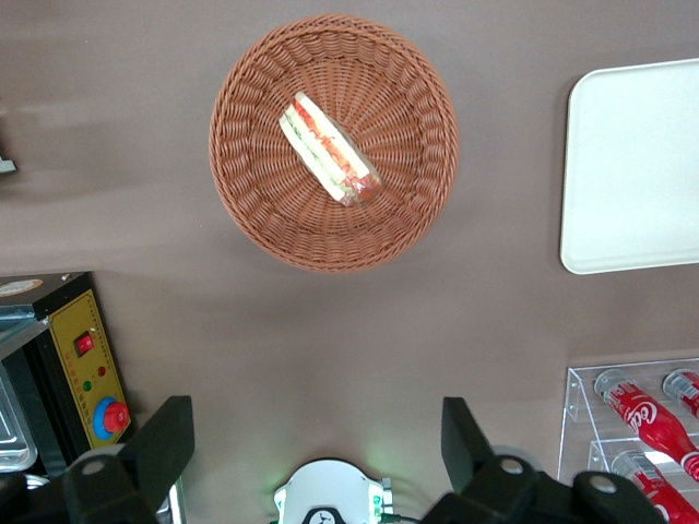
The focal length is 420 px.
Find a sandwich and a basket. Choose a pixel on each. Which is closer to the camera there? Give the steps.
Sandwich: at (328, 149), depth ≈ 45.3 cm
Basket: at (261, 207), depth ≈ 55.0 cm
Depths: 45.3 < 55.0
Closer to the camera: sandwich
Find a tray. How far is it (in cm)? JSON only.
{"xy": [634, 174], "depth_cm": 55.8}
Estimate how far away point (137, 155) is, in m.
0.547
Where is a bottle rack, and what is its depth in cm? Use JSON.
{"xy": [595, 427], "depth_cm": 68.9}
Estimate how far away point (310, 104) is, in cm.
48.0
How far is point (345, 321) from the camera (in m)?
0.627
